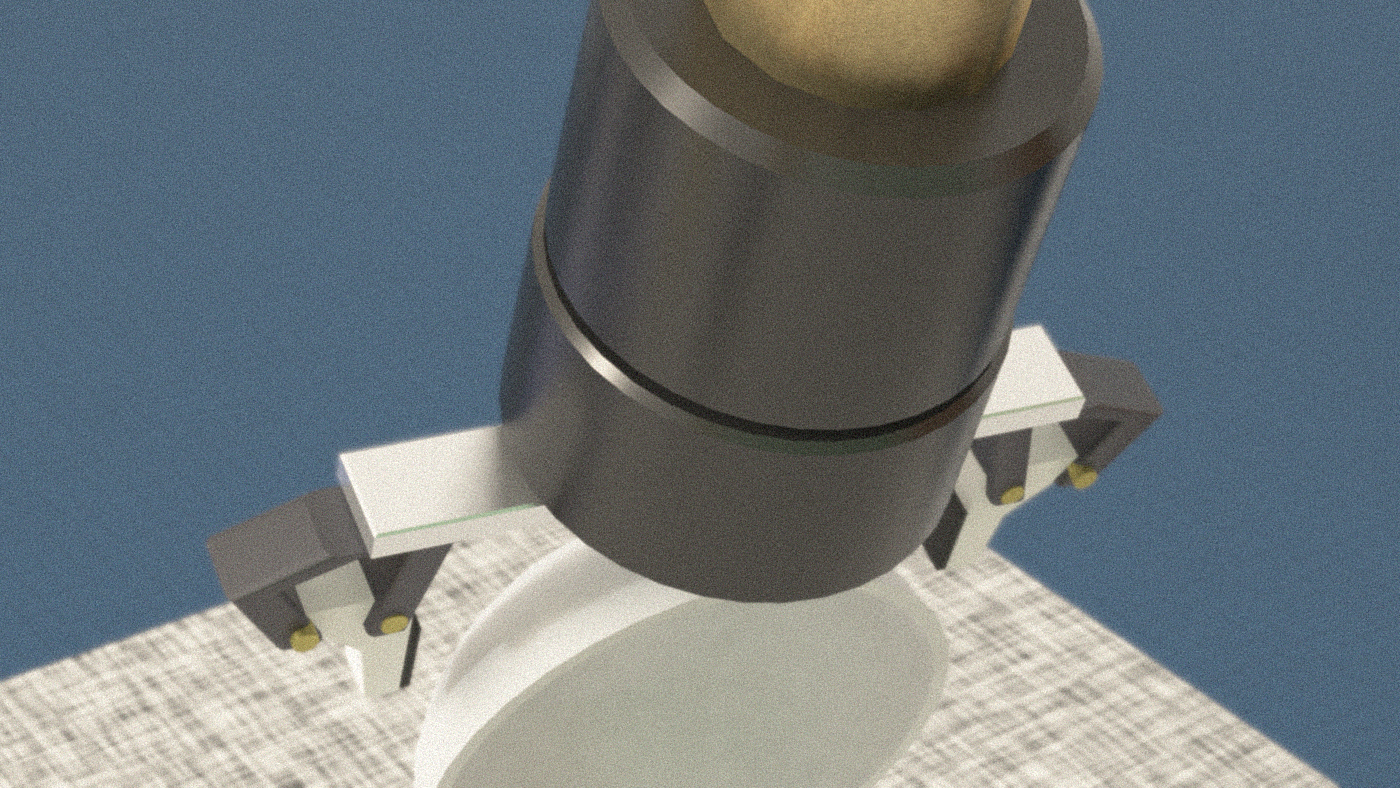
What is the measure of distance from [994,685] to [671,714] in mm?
224

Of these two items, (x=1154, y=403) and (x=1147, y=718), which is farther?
(x=1147, y=718)

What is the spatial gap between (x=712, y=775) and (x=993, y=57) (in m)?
0.21

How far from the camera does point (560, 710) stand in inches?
22.48

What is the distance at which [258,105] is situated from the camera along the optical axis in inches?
118.35

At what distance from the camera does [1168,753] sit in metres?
0.76

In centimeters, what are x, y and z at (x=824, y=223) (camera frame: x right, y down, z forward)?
(1.7, -2.3, 40.9)

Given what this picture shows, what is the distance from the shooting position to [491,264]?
8.828 feet

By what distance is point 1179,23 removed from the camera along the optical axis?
3.18 m

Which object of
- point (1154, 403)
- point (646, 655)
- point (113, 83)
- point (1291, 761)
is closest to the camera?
point (1154, 403)

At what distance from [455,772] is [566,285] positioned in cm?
10.2

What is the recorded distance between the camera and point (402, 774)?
75.5 centimetres

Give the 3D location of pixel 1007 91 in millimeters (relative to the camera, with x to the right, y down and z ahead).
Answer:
(43, -42, 420)

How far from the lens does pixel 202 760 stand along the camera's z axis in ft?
2.50

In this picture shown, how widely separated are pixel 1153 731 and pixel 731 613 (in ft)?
0.76

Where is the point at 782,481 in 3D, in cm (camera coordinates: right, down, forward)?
(1.2, 1.3, 44.7)

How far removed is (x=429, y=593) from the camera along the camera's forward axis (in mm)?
828

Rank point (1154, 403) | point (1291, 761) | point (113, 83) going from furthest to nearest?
1. point (113, 83)
2. point (1291, 761)
3. point (1154, 403)

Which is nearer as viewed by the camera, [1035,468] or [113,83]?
[1035,468]

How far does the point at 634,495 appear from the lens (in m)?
0.46

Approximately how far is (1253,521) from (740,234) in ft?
6.34

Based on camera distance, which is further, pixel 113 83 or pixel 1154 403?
pixel 113 83

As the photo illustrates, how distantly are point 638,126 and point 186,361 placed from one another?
2159mm
